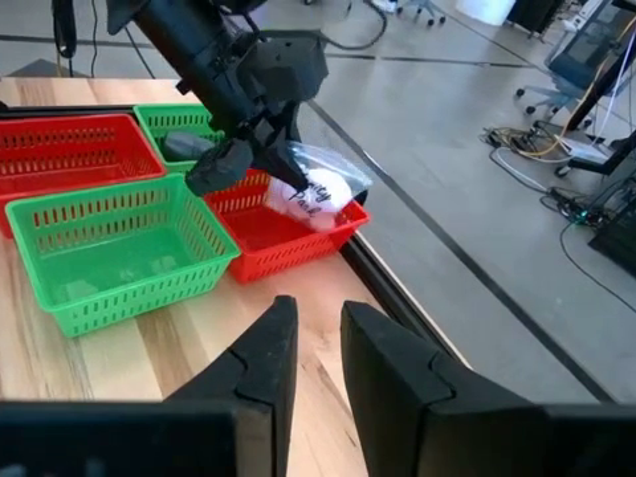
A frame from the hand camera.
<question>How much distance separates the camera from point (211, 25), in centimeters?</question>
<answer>32.0 cm</answer>
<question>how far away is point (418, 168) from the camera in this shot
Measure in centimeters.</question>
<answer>262.3 cm</answer>
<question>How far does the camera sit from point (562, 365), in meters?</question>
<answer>1.768 m</answer>
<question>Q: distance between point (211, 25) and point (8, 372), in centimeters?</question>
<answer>29.0 cm</answer>
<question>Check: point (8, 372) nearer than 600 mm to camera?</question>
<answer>yes</answer>
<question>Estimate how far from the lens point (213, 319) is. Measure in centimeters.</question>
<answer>36.3 cm</answer>
